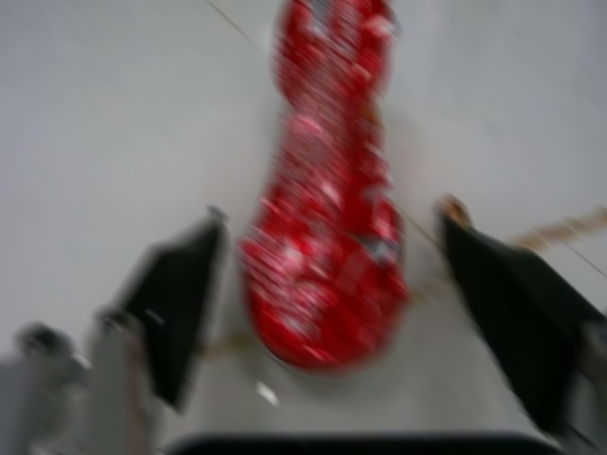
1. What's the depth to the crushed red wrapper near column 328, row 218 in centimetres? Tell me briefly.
11.1 centimetres, roughly.
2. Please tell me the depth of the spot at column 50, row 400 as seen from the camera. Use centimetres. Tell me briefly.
I'd say 6.7 centimetres.
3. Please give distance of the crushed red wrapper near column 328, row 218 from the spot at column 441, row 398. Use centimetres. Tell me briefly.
It comes to 6.2 centimetres.
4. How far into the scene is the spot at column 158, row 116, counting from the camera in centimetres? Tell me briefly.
Approximately 18.9 centimetres.
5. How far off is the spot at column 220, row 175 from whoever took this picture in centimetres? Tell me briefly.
About 16.2 centimetres from the camera.
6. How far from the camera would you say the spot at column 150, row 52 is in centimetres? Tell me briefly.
The camera is 22.7 centimetres from the spot at column 150, row 52.
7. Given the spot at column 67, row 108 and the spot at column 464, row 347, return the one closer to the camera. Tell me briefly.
The spot at column 464, row 347, by the look of it.
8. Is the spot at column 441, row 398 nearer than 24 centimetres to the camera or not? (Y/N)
Y
